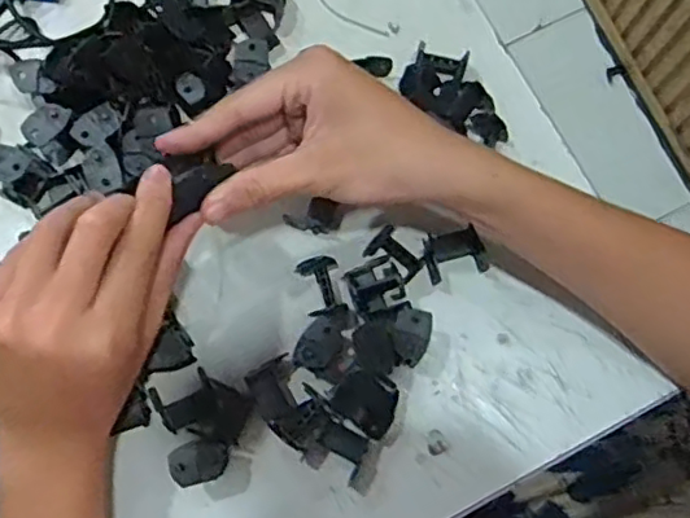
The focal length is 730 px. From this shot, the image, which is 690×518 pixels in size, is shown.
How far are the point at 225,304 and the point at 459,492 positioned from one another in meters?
0.171

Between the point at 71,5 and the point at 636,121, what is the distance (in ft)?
3.825

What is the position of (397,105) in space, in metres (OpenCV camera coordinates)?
(0.026, -0.075, 0.355)

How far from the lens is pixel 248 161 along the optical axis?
0.379 meters

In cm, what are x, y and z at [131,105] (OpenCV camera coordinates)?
(-12.3, -8.8, 41.9)

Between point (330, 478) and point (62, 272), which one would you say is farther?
point (330, 478)

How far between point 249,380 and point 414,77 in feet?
0.677

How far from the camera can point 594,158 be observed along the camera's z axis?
144.0 cm

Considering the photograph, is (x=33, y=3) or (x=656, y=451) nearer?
(x=33, y=3)

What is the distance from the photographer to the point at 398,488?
1.324 ft

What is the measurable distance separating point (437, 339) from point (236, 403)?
0.121m

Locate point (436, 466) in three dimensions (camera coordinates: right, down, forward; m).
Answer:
(0.051, 0.116, 0.407)

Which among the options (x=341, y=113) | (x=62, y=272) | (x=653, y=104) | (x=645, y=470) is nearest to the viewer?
(x=62, y=272)

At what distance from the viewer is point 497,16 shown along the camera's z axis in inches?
56.77

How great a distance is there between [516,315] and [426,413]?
8.0 cm

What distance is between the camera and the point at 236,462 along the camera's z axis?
403 millimetres

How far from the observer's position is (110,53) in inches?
16.43

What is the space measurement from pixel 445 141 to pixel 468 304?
0.375 feet

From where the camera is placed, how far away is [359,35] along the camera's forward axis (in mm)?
471

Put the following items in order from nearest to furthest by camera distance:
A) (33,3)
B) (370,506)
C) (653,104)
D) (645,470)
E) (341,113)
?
(341,113) < (370,506) < (33,3) < (645,470) < (653,104)

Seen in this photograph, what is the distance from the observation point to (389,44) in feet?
1.533

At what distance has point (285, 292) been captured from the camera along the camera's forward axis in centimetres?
43.0

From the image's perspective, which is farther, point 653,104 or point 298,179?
point 653,104
